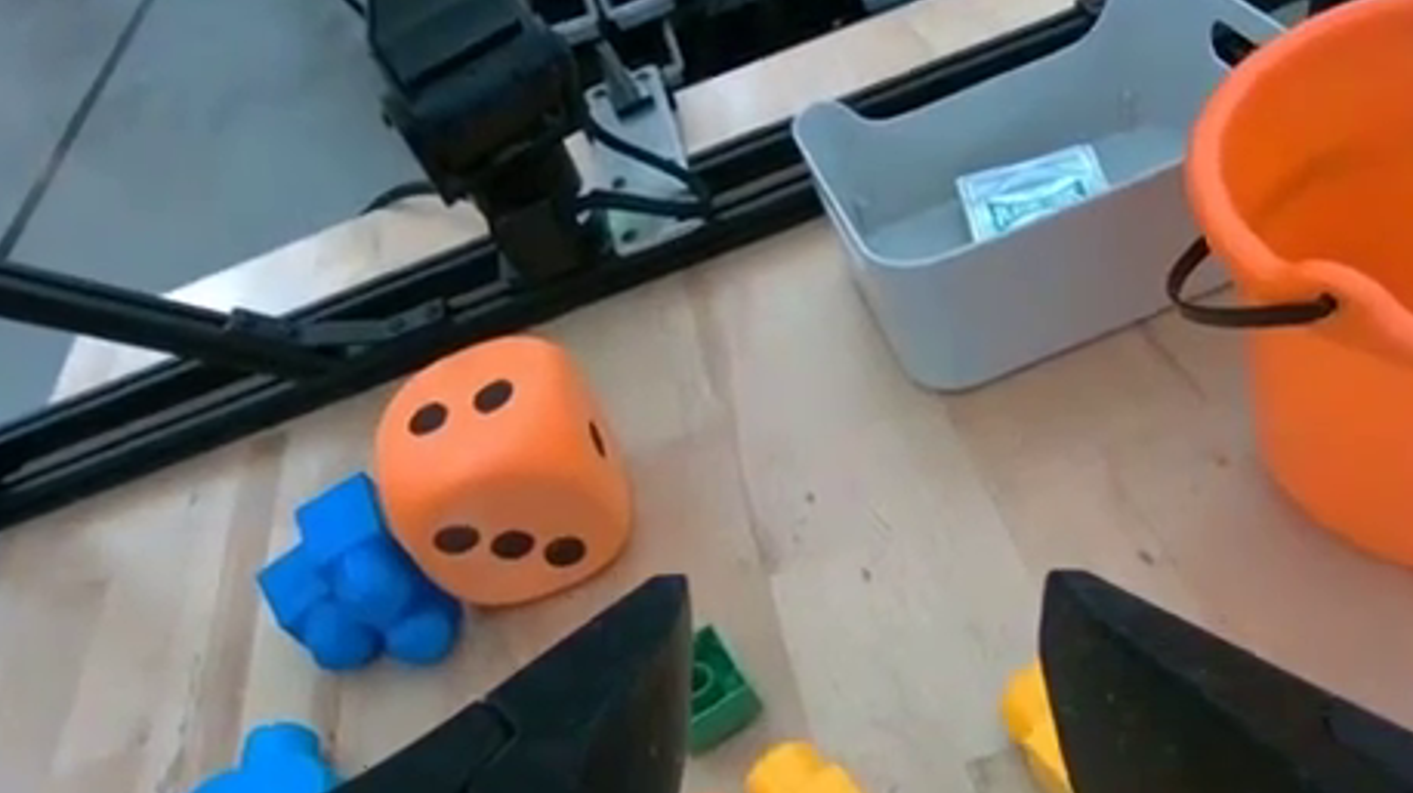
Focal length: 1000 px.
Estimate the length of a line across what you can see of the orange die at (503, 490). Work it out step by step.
Real size ≈ 10.2 cm
Edges: (448, 360), (547, 593)
Apparent size = √((547 - 448)² + (593 - 360)²) = 253 px
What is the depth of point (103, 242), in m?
2.65
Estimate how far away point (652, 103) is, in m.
0.60
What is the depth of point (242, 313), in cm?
51.5
